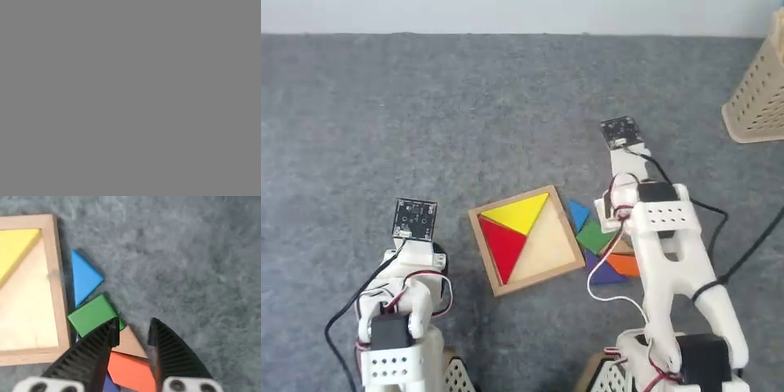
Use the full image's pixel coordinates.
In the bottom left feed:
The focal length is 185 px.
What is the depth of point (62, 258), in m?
0.153
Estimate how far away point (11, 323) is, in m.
0.156
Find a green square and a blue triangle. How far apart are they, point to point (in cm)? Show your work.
Green square: pixel (92, 314), depth ~ 15.3 cm
Blue triangle: pixel (85, 277), depth ~ 14.9 cm
Gap across the image ~ 3.0 cm
Depth gap = 15.3 - 14.9 = 0.4 cm
Distance = sqrt(gap across the image**2 + depth gap**2) = sqrt(3.0**2 + 0.4**2) = 3.0 cm
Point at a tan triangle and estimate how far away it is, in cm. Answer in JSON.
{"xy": [129, 340], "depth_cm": 15.8}
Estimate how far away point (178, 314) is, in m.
0.163
